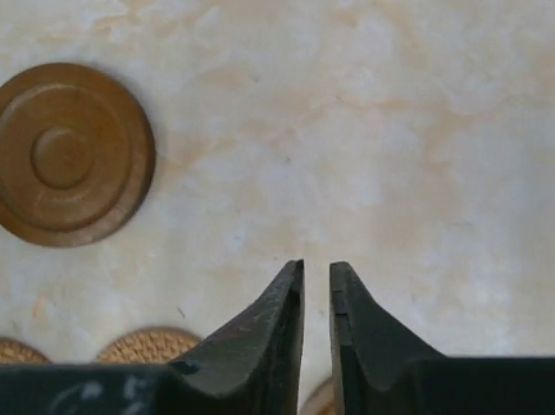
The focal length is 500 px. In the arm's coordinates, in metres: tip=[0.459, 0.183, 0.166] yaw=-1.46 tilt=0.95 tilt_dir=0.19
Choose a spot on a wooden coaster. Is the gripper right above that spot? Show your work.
Wooden coaster: pixel (63, 137)
Spot straight below the gripper: (343, 251)
Gap right in the image ≈ -0.166 m
Gap up in the image ≈ 0.065 m
Image right, in the arm's axes = (cos(yaw), sin(yaw)) = (cos(-1.46), sin(-1.46)) = (0.111, -0.994)
Image up, in the arm's axes = (-sin(yaw), cos(yaw)) = (0.994, 0.111)
Move = gap right × image right + gap up × image up = -0.166 × (0.111, -0.994) + 0.065 × (0.994, 0.111) = (0.046, 0.172) m
Target = tip + move = (0.459, 0.183) + (0.046, 0.172) = (0.505, 0.355) m
Length of the move = √(0.046² + 0.172²) = 0.178 m
Lined up (within 0.02 m)? 0.178 ≥ 0.02, so no
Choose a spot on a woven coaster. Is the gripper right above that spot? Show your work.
Woven coaster: pixel (154, 345)
Spot straight below the gripper: (343, 251)
Gap right in the image ≈ -0.110 m
Gap up in the image ≈ -0.056 m
Image right, in the arm's axes = (cos(yaw), sin(yaw)) = (cos(-1.46), sin(-1.46)) = (0.111, -0.994)
Image up, in the arm's axes = (-sin(yaw), cos(yaw)) = (0.994, 0.111)
Move = gap right × image right + gap up × image up = -0.110 × (0.111, -0.994) + (-0.056) × (0.994, 0.111) = (-0.068, 0.103) m
Target = tip + move = (0.459, 0.183) + (-0.068, 0.103) = (0.391, 0.286) m
Length of the move = √((-0.068)² + 0.103²) = 0.123 m
Lined up (within 0.02 m)? 0.123 ≥ 0.02, so no
